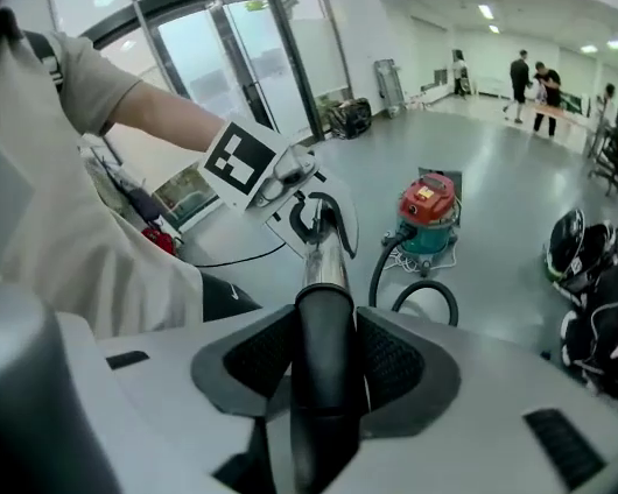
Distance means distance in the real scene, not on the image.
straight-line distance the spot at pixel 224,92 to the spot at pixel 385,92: 280 cm.
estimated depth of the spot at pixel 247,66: 148 cm.
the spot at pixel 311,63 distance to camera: 183 cm.
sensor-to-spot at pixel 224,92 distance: 156 cm.
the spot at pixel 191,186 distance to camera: 203 cm.
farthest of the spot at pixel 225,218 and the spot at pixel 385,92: The spot at pixel 385,92.
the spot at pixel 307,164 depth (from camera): 17 cm.
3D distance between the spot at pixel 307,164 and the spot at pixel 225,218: 209 cm.
